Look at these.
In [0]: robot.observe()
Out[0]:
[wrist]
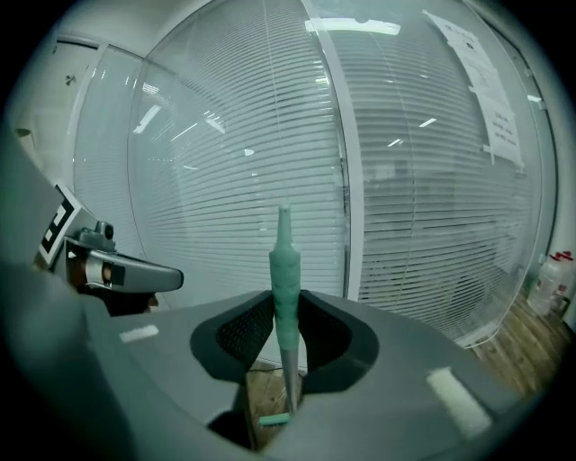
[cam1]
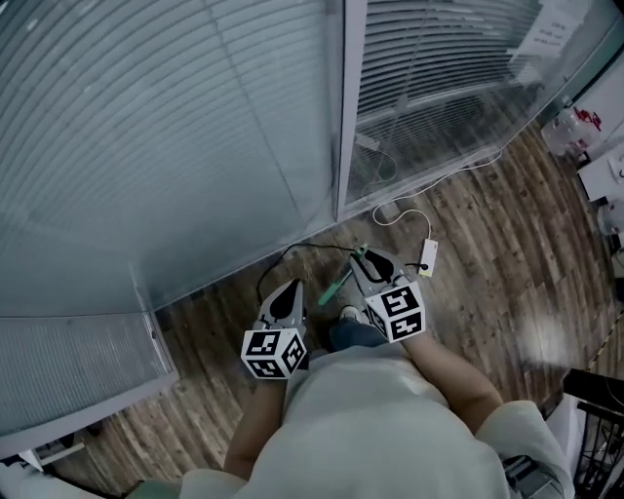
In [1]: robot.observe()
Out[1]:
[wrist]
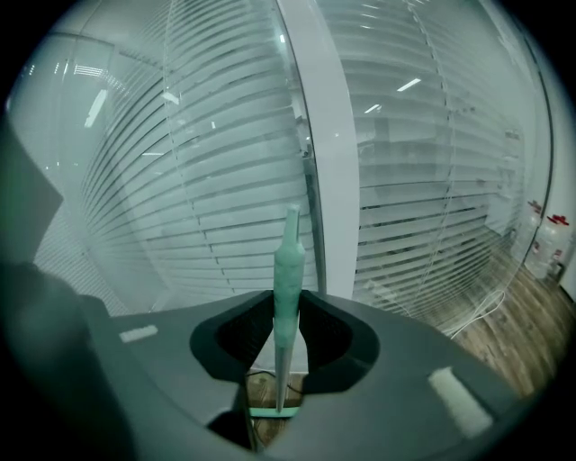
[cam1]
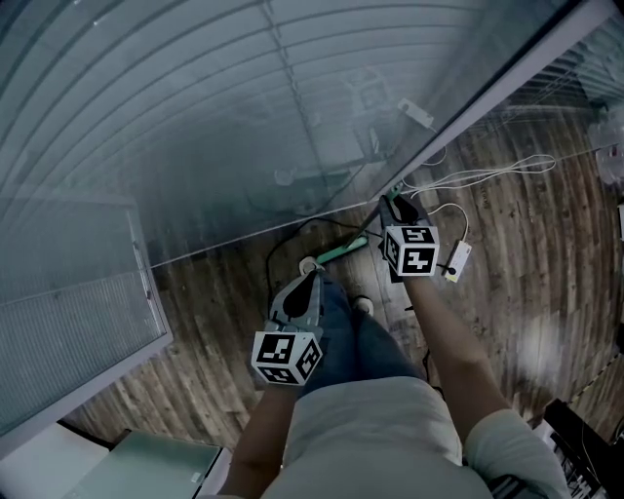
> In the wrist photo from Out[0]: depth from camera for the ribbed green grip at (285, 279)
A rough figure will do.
92 millimetres
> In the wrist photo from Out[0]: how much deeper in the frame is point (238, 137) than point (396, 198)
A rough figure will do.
61 millimetres
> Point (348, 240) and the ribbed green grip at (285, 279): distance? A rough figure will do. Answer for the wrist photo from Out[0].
309 millimetres
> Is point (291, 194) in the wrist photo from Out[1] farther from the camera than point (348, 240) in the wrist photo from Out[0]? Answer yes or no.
No
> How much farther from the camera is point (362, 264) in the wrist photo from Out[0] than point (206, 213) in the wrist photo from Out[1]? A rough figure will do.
187 millimetres
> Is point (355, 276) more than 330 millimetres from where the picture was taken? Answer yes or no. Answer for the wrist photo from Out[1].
No
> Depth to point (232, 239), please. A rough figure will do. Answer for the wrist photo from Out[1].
177 millimetres
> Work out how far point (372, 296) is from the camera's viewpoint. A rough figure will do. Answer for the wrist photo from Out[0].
367 millimetres
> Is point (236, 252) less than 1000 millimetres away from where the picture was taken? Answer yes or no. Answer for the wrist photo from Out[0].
Yes
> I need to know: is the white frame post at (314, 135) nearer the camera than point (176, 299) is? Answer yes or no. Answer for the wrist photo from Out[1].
Yes
